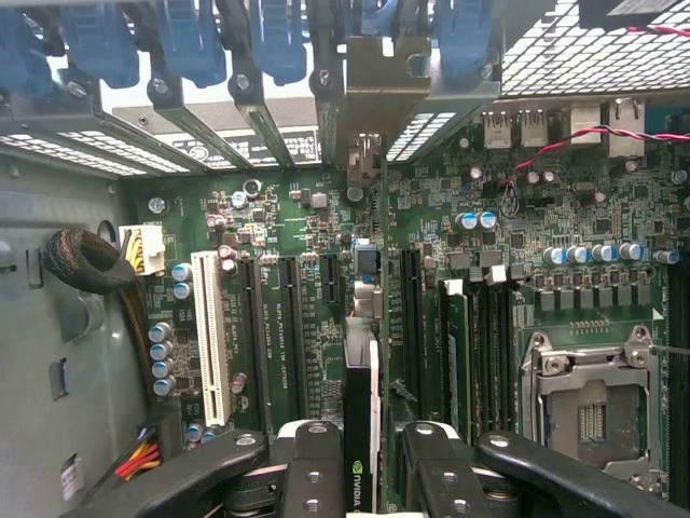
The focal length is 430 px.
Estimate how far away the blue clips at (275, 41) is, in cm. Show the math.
True size: about 1.2 cm
Endpoints: (252, 44), (304, 39)
Size in pixels = sqrt((304 - 252)^2 + (44 - 39)^2) = 52 px
Distance = focal length * true size / size in pixels = 430 * 1.2 / 52 = 9.9 cm
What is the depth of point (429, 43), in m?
0.098
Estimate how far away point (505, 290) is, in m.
0.218
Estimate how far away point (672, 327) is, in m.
0.226
